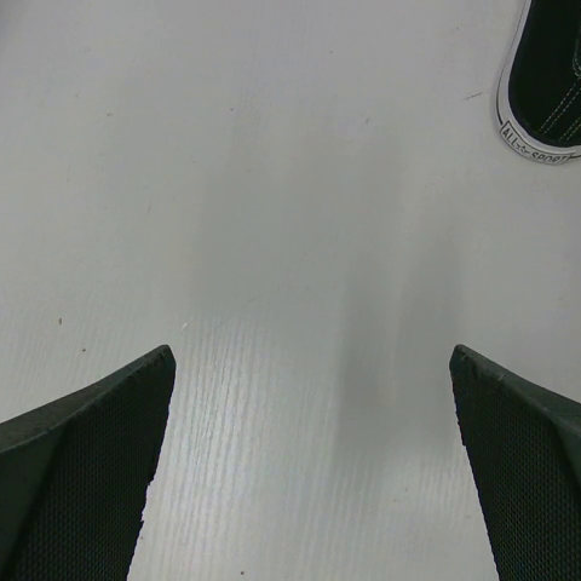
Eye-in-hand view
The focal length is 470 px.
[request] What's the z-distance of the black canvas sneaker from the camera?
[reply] 20.6 centimeters
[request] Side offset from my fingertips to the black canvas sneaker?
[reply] right: 11.3 centimeters
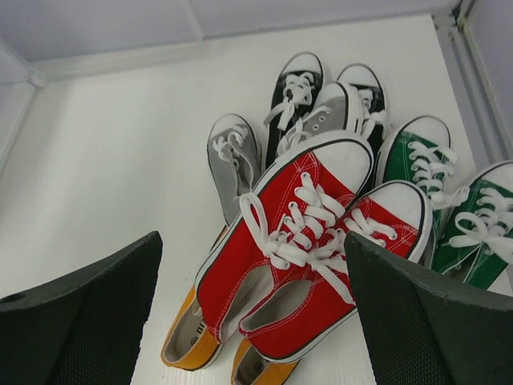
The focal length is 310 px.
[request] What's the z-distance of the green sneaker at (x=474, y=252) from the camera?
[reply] 34.1 centimeters
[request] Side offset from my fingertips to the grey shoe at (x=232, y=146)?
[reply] left: 2.5 centimeters
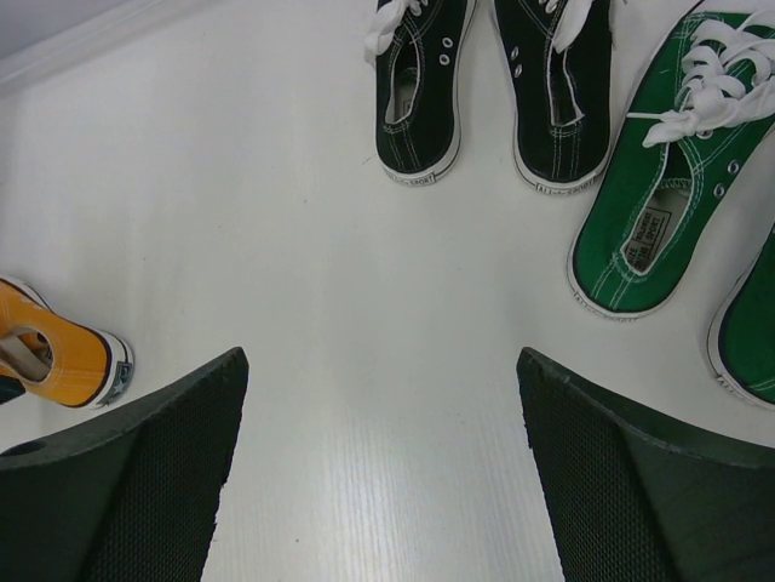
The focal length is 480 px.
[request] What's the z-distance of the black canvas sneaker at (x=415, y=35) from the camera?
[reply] 33.1 centimeters
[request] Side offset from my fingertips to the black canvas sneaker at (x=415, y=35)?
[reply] right: 2.5 centimeters
